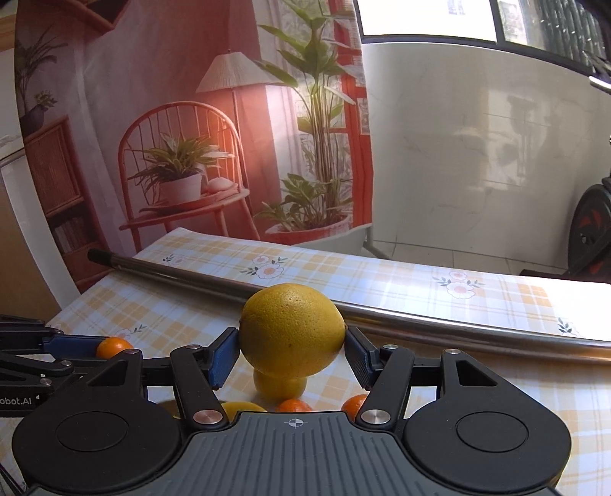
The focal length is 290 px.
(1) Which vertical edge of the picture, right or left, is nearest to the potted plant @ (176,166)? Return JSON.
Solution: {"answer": "left"}
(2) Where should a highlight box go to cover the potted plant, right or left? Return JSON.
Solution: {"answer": "left"}
